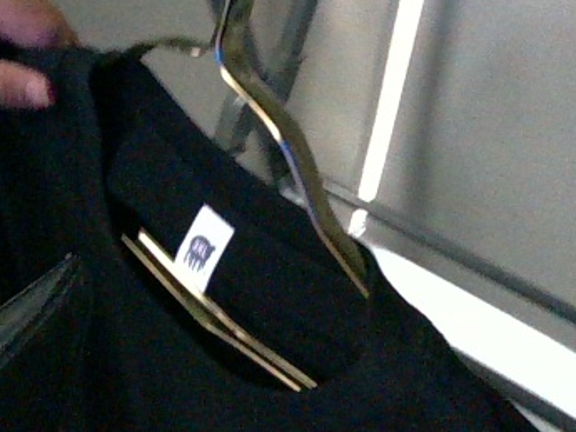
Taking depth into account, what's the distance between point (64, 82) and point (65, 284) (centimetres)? 25.4
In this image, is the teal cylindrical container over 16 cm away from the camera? Not in this picture
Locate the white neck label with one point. (201, 244)
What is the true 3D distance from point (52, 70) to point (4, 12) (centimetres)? 4.4
